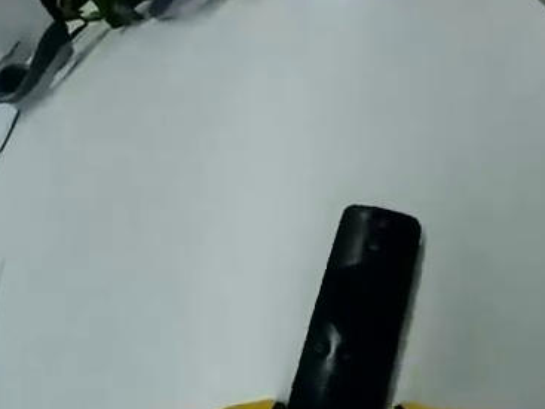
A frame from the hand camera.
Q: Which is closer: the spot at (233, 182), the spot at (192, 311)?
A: spot at (192, 311)
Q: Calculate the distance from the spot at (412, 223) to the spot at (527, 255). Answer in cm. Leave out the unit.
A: 6.7
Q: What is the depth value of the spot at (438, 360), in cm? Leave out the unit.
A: 10.8
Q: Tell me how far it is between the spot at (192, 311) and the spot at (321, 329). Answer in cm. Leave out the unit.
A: 6.9
